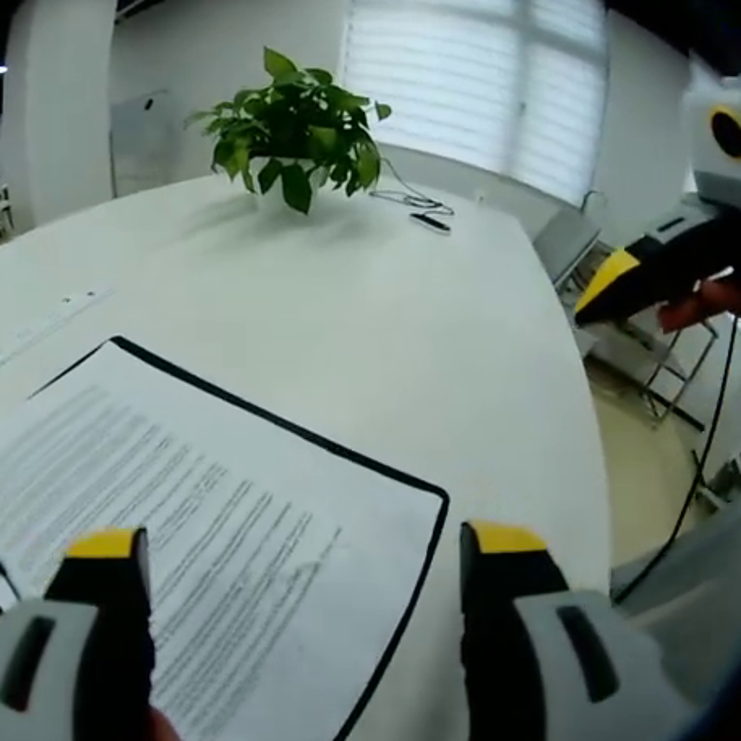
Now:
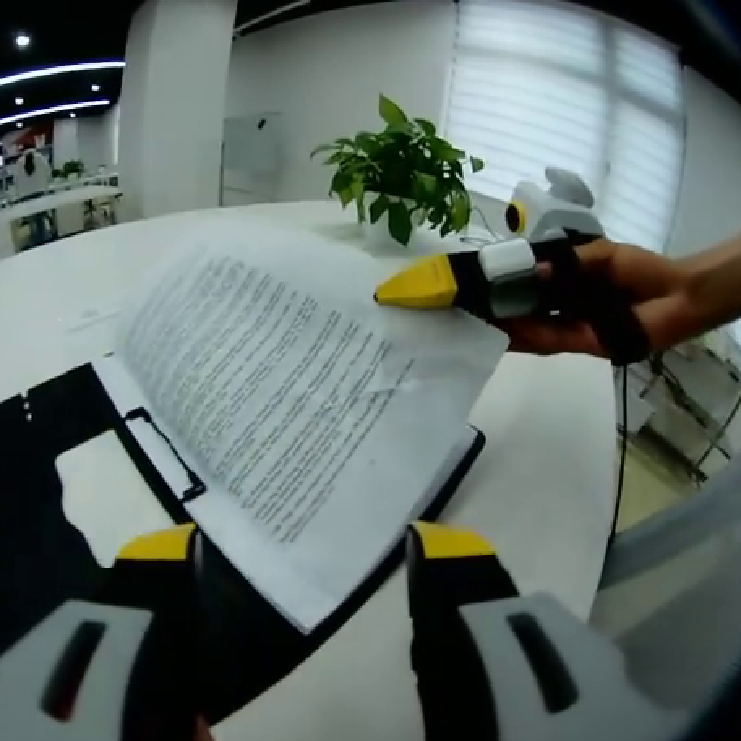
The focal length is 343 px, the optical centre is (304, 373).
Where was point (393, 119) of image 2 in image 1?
[280, 71]
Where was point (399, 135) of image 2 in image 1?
[288, 88]
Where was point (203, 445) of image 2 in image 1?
hidden
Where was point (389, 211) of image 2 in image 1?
[283, 177]
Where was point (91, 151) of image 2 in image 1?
out of view
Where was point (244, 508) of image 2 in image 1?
hidden
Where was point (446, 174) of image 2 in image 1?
[348, 125]
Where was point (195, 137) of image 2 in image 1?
[80, 130]
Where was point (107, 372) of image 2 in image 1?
out of view
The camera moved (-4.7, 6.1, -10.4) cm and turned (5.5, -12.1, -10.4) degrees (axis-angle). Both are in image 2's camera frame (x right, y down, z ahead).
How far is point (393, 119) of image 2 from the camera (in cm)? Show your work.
In image 1: (280, 71)
Lens distortion: too large to triangulate
Depth by eye ≈ 66.6 cm
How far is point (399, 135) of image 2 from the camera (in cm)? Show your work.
In image 1: (288, 88)
Lens distortion: too large to triangulate
Depth by eye ≈ 61.2 cm
